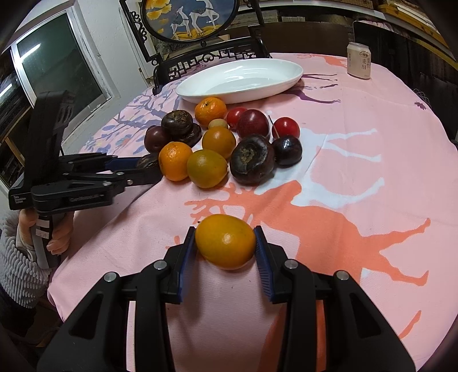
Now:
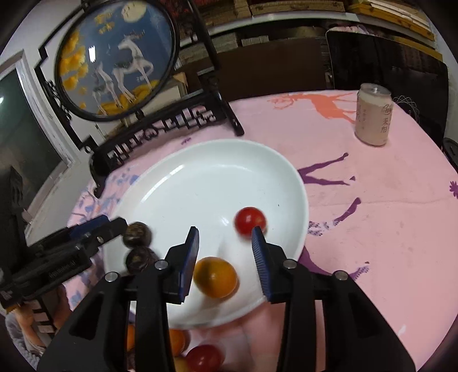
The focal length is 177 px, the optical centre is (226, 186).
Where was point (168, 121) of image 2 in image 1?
[222, 51]
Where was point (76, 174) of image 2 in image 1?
[114, 105]
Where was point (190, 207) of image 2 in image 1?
[237, 81]
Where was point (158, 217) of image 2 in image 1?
[215, 86]
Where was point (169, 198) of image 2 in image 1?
[223, 80]
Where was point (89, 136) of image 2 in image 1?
[158, 54]
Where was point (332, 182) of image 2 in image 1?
[322, 79]
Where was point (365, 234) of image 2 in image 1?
[338, 93]
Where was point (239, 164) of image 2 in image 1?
[269, 68]
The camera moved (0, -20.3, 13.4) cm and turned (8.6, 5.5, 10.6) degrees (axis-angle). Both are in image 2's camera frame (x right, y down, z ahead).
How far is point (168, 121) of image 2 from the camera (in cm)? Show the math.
Same point in image 1: (222, 51)
Lens distortion: too large to triangulate
Estimated depth ≈ 36.5 cm
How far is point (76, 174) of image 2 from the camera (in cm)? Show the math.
Same point in image 1: (114, 105)
Lens distortion: too large to triangulate
Estimated depth ≈ 91.0 cm
